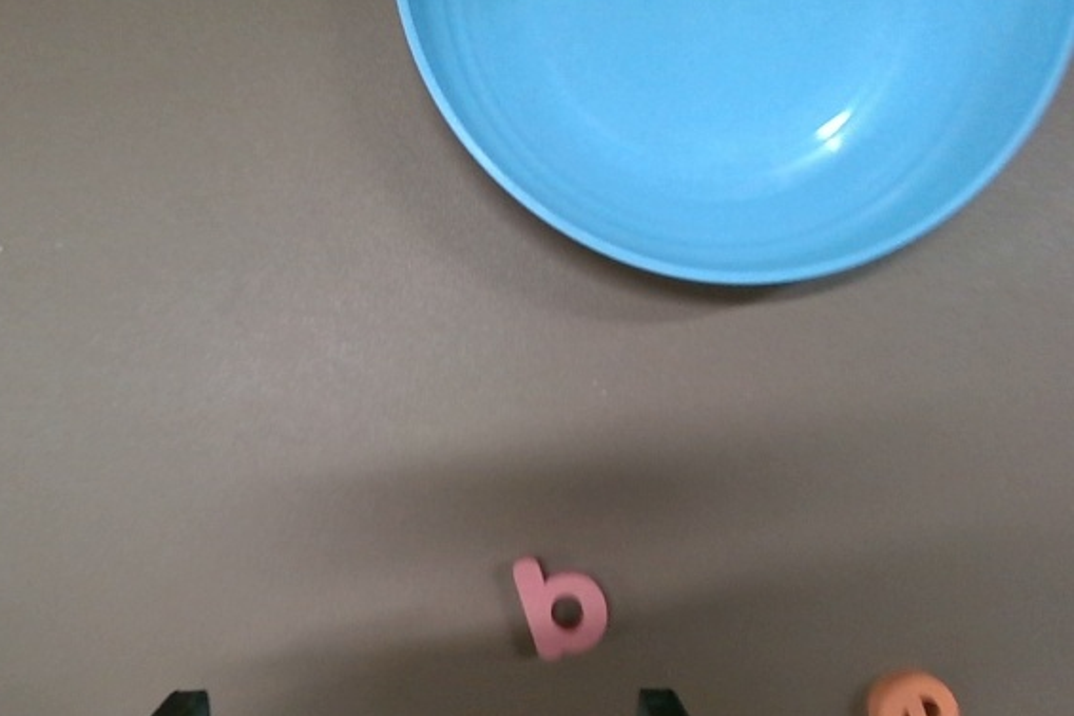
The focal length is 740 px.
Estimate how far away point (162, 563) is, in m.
0.234
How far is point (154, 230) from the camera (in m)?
0.231
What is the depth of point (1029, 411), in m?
0.236
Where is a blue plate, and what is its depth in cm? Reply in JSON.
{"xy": [721, 124], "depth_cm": 22.8}
